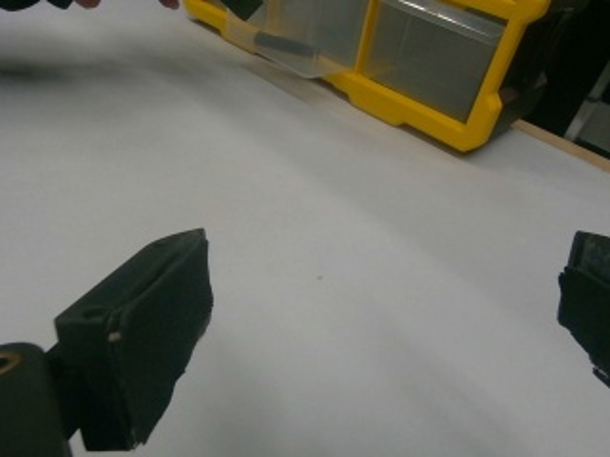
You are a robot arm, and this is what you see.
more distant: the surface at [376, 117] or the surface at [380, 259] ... the surface at [376, 117]
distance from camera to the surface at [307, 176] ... 28.2cm
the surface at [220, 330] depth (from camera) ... 18.0cm
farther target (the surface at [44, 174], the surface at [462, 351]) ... the surface at [44, 174]
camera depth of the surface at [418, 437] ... 15.2cm
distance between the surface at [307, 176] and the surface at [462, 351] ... 15.1cm
